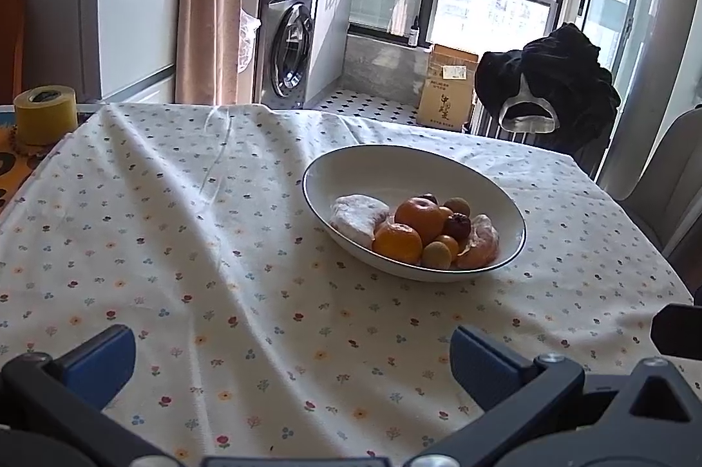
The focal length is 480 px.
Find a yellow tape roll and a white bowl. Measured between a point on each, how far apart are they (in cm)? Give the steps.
Yellow tape roll: pixel (44, 114), depth ≈ 49.9 cm
White bowl: pixel (503, 198), depth ≈ 44.1 cm
Gap in the image plane ≈ 50.8 cm
Depth gap = 49.9 − 44.1 = 5.8 cm
Distance = √(gap in the image plane² + depth gap²) = √(50.8² + 5.8²) = 51.1 cm
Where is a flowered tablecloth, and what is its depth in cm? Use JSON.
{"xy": [185, 249], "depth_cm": 37.6}
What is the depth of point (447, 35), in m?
2.731
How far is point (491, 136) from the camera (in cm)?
136.5
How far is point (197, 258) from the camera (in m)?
0.370
